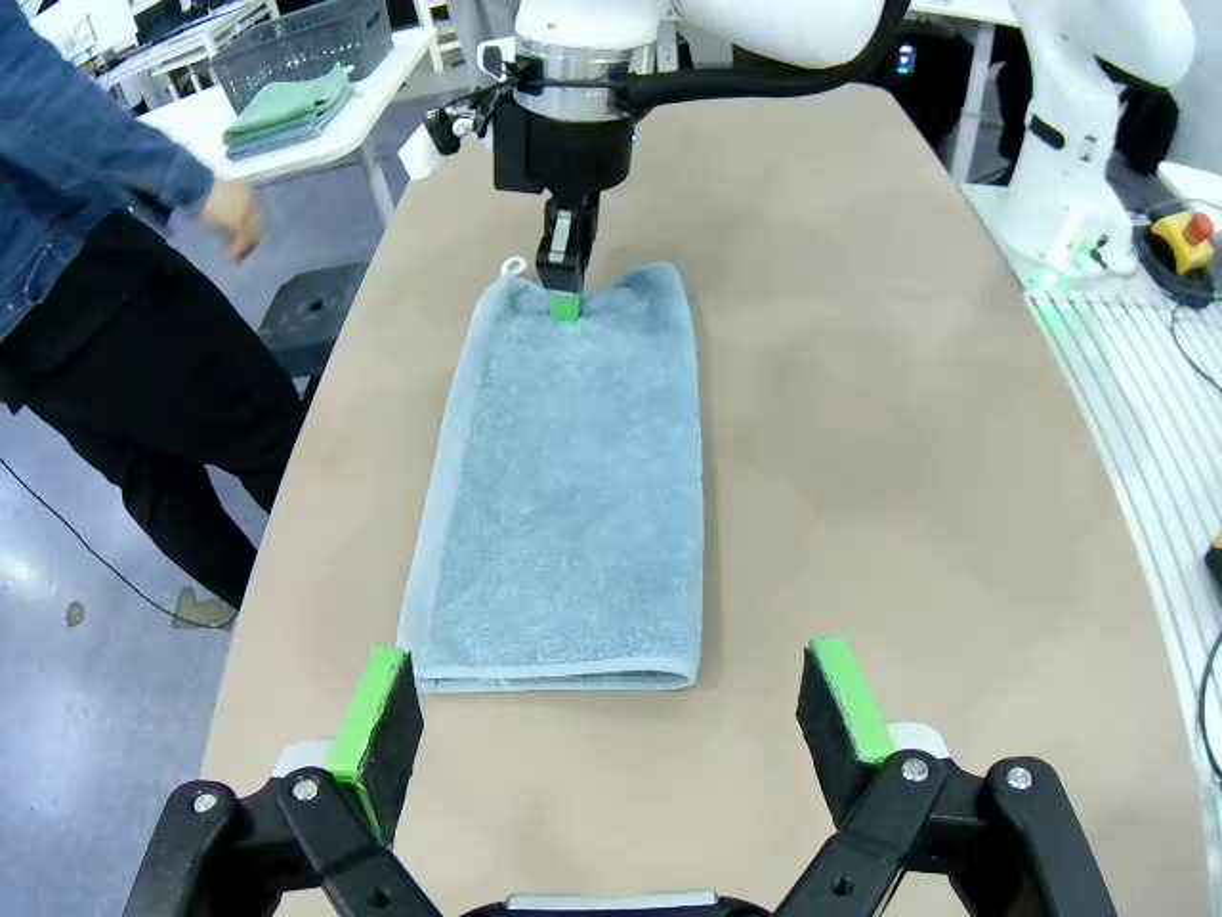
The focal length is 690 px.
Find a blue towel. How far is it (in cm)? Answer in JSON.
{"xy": [558, 564], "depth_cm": 41.0}
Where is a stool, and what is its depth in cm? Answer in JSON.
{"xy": [308, 314], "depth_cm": 136.6}
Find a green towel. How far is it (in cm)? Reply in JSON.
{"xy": [287, 106], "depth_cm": 86.4}
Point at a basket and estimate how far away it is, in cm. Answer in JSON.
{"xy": [298, 46], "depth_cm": 95.9}
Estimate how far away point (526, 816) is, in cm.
32.2
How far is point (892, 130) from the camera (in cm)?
70.8
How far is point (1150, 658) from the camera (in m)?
0.322
